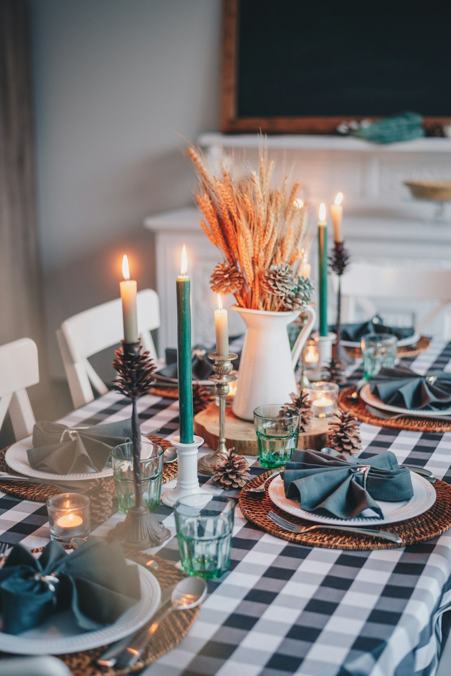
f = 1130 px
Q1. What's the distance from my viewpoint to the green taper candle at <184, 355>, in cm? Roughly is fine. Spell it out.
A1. one hundred seventy-six centimetres

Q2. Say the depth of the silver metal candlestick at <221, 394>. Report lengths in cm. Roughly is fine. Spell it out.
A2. one hundred ninety-three centimetres

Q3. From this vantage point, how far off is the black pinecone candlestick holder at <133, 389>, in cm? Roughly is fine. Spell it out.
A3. one hundred sixty-seven centimetres

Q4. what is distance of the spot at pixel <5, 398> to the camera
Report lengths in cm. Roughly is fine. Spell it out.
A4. two hundred forty-four centimetres

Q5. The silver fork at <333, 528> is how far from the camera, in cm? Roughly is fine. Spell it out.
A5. one hundred seventy-six centimetres

